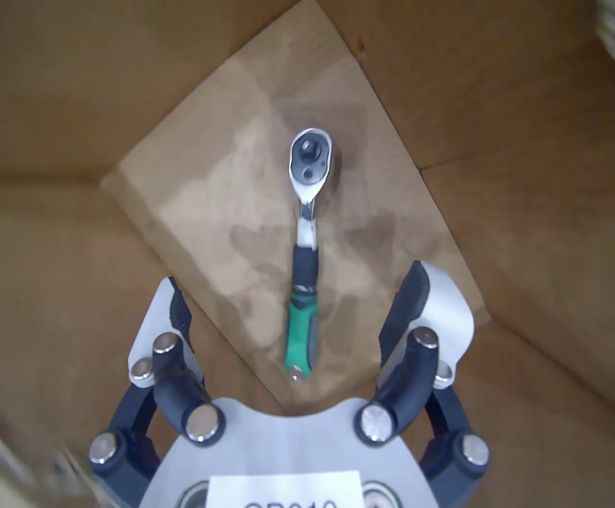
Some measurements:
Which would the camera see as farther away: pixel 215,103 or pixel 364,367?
Pixel 364,367

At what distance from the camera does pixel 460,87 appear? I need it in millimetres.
99 millimeters

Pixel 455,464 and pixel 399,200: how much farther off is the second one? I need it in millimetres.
128 millimeters

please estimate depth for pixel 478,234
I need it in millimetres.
157 millimeters

